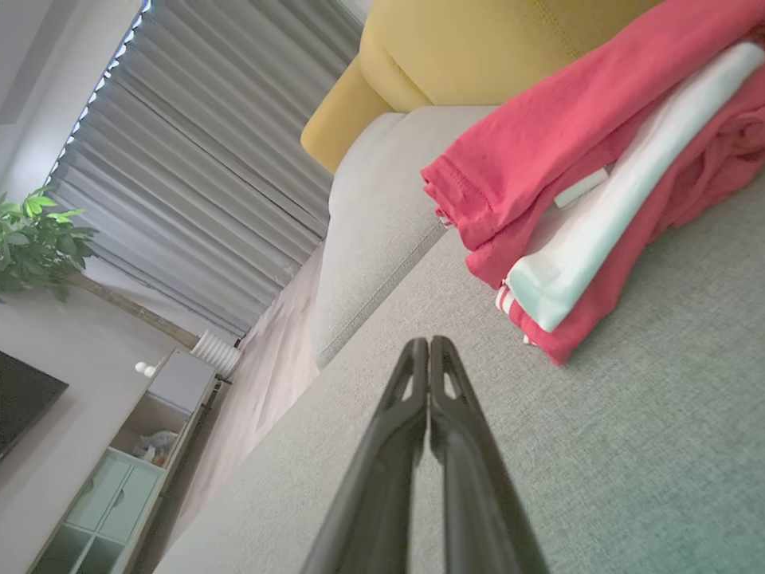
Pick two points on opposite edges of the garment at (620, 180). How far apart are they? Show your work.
Physical size ~ 12.5 cm
Edges: (522, 307), (718, 55)
Size in pixels = sqrt((718 - 522)**2 + (307 - 55)**2) = 319 px
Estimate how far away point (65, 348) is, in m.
2.61
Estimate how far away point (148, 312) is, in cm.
309.9
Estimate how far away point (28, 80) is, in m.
2.65
